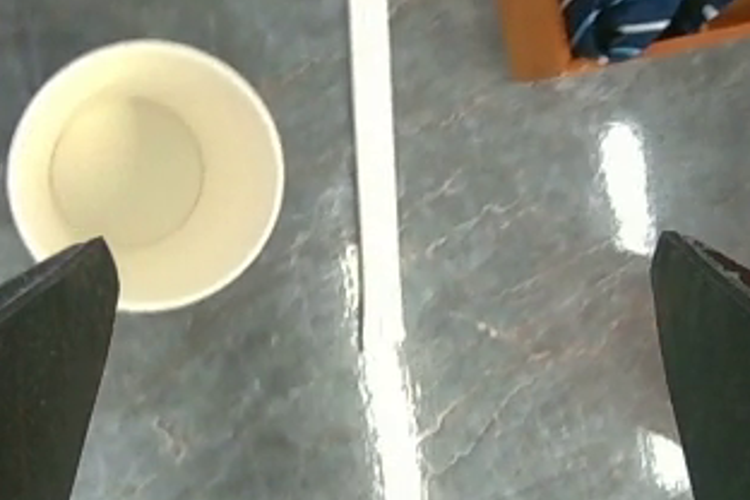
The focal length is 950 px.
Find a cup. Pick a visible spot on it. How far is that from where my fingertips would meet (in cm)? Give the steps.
Where the fingertips would meet: at (380, 256), depth ≈ 14.9 cm
Cup: at (145, 147), depth ≈ 31.4 cm
Ahead = object depth - fingertip depth = 31.4 - 14.9 = 16.5 cm
Right of the fingertips ≈ -8.0 cm
Down from the fingertips ≈ -1.5 cm
Straight-line distance = √(ahead² + right² + down²) = √(16.5² + (-8.0)² + (-1.5)²) = 18.4 cm
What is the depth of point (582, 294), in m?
0.507
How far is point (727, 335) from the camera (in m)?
0.116
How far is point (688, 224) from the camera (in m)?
0.534
